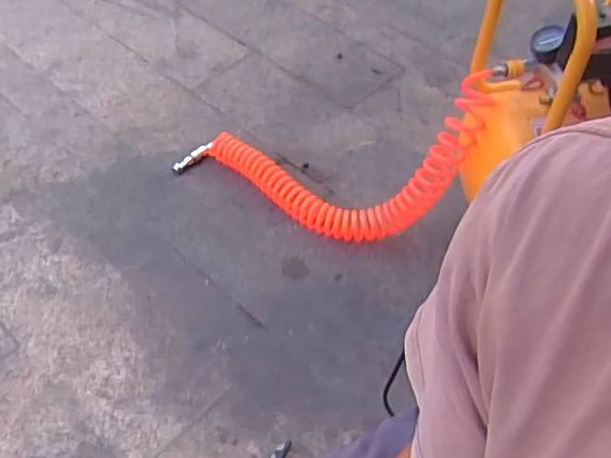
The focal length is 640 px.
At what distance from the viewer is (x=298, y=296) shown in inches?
42.00

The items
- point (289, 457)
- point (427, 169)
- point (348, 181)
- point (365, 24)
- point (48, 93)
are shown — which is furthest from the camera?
point (365, 24)

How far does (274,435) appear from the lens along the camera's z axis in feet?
3.053

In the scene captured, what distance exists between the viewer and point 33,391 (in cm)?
97.4

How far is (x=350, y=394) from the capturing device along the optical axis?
0.959 m

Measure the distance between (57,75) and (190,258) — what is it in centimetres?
59.2

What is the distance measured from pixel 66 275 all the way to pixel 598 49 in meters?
0.886

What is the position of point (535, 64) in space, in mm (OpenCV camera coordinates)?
(332, -237, 920)

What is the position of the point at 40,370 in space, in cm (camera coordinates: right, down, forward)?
(-41.2, 22.0, 99.4)

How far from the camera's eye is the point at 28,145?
128.0 centimetres

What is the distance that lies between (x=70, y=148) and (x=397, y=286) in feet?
2.346

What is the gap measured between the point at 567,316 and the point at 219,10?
1460 millimetres

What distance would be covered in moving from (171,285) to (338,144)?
0.450 metres

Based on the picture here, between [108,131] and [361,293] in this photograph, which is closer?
[361,293]

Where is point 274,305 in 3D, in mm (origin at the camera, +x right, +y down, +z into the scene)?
(-52, 127, 1056)

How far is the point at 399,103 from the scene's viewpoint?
1.337 m

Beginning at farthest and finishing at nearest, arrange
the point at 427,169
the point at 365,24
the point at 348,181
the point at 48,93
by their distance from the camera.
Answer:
the point at 365,24 > the point at 48,93 > the point at 348,181 > the point at 427,169

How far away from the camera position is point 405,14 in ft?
5.075

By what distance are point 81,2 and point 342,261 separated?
0.996 metres

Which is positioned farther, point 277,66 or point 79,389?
point 277,66

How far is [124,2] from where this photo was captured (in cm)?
158.1

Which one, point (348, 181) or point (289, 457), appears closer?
point (289, 457)

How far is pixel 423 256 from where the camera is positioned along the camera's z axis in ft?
3.565
